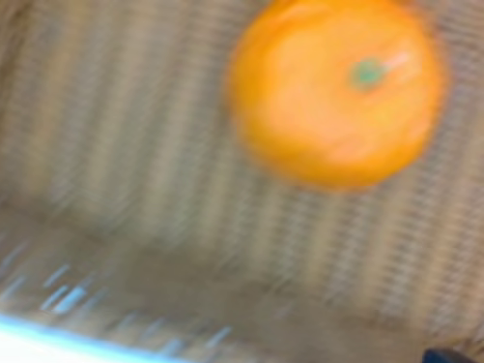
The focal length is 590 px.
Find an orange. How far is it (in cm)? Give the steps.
Location: (333, 92)
Endpoints: (228, 94), (442, 94)
Size in the image = 442 - 228 = 214 px
Actual size ≈ 8.0 cm
Depth = focal length · actual size / size in the image = 590 · 8.0 / 214 = 22.1 cm
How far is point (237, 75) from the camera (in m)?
0.23
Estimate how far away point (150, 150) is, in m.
0.26
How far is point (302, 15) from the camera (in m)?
0.21
